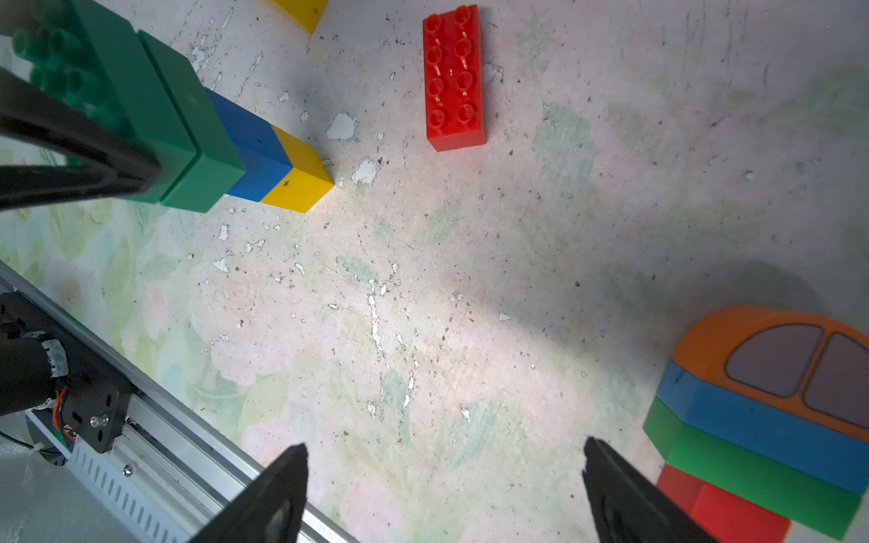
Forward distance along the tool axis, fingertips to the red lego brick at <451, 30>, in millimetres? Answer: 146 millimeters
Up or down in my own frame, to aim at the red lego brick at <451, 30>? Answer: up
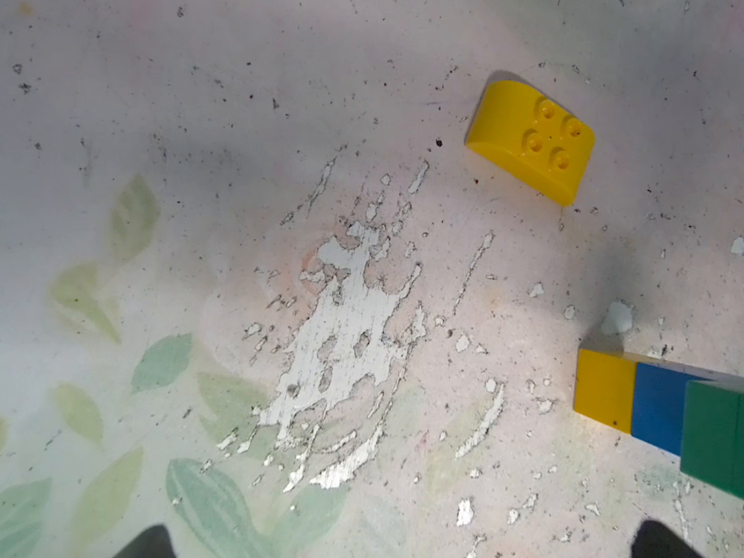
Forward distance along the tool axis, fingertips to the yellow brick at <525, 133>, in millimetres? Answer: 152 millimeters
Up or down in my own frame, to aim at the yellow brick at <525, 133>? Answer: up
